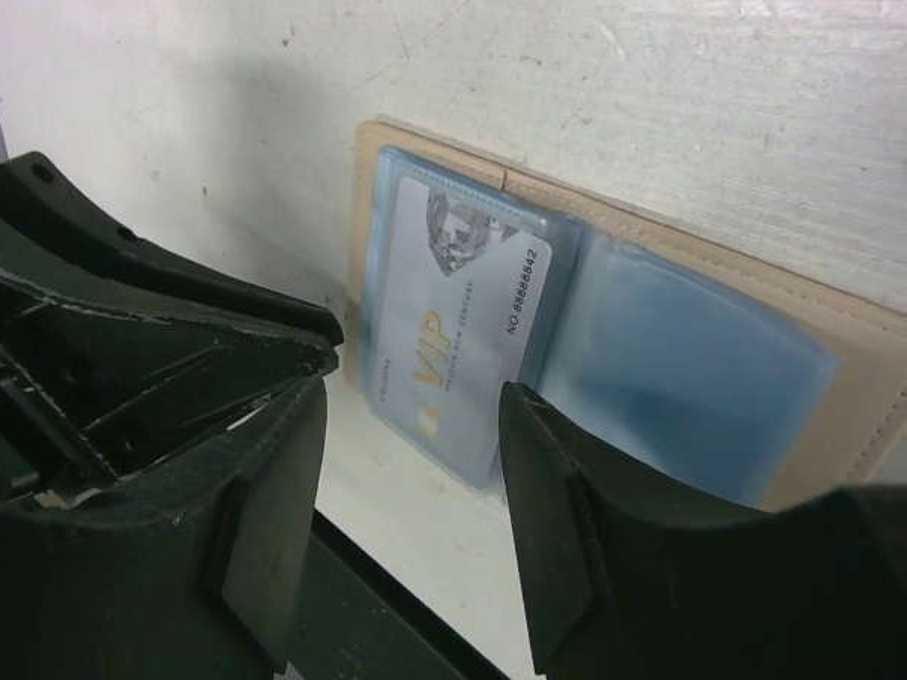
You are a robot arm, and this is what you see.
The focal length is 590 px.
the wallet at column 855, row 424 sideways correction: Right by 3.7 inches
